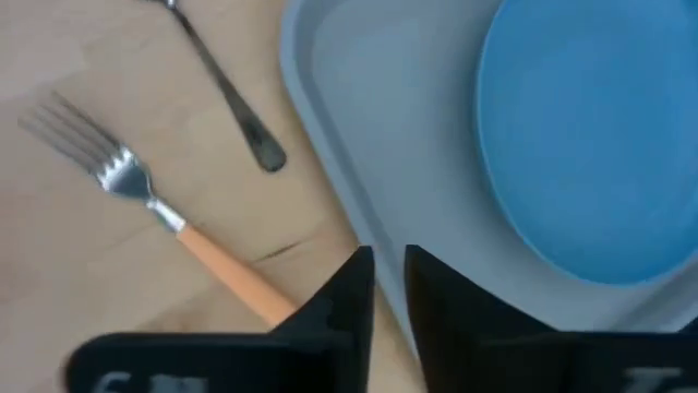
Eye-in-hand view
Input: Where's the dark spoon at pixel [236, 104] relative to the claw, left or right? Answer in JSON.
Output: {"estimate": "left"}
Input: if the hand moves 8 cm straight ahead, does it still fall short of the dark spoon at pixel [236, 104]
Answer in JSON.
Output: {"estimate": true}
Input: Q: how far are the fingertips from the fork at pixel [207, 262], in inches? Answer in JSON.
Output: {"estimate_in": 5.5}
